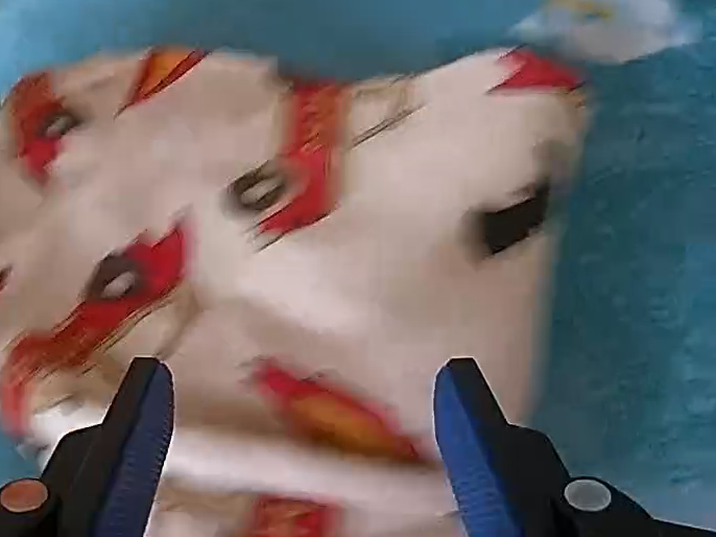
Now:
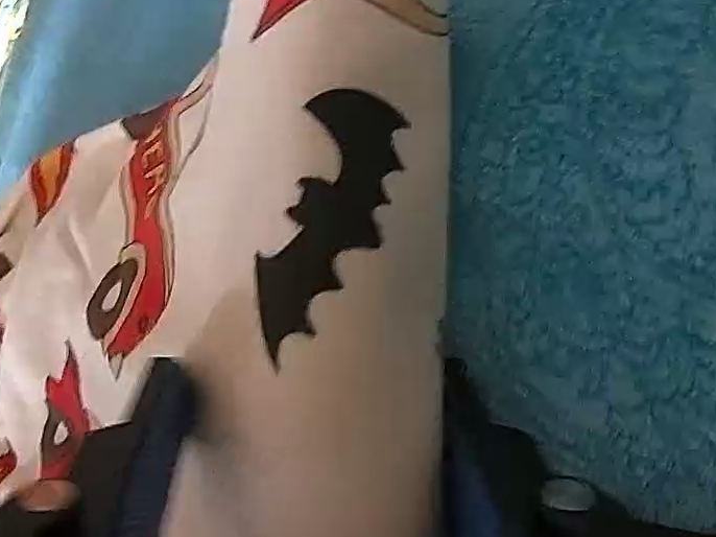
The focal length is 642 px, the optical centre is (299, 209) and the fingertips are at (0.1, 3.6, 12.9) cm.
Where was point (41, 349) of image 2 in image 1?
[140, 205]
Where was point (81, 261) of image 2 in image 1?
[212, 151]
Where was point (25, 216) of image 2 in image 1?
[116, 88]
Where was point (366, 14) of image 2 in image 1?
[558, 114]
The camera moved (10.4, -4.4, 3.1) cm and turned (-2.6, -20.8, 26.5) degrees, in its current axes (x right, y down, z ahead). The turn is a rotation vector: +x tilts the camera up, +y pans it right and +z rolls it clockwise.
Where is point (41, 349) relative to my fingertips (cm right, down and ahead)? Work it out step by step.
In image 1: (140, 205)
Lens distortion: large, but it mostly cancels out here
Corrected for the turn = (140, 205) rotated by (2.6, 20.8, -26.5) degrees = (376, 194)
Shift in x = 376 − 41 = 335 px
Pixels from centre = 376 − 299 = 77 px
Depth = (focal length × move right − pixels from centre × move ahead) ÷ shift = (642 × 10.4 − 77 × 3.1) ÷ 335 = (6676.8 − 238.7) ÷ 335 = 6438.1 ÷ 335 = 19.2 cm
Right of the camera ≈ -8.3 cm
Down from the camera ≈ 4.5 cm
From the fingertips = (right, down, depth) − fingertips = (-8.3, 4.5, 19.2) − (0.1, 3.6, 12.9) = (-8.4, 0.9, 6.3) cm
Between the fingers? no
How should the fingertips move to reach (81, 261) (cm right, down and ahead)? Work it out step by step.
In image 1: (212, 151)
Lens distortion: small
Corrected for the turn = (212, 151) rotated by (2.6, 20.8, -26.5) degrees = (416, 113)
Shift in x = 416 − 81 = 335 px
Pixels from centre = 416 − 299 = 117 px
Depth = (focal length × move right − pixels from centre × move ahead) ÷ shift = (642 × 10.4 − 117 × 3.1) ÷ 335 = (6676.8 − 362.7) ÷ 335 = 6314.1 ÷ 335 = 18.8 cm
Right of the camera ≈ -6.7 cm
Down from the camera ≈ 1.6 cm
From the fingertips = (right, down, depth) − fingertips = (-6.7, 1.6, 18.8) − (0.1, 3.6, 12.9) = (-6.8, -2.0, 5.9) cm
Between the fingers? no
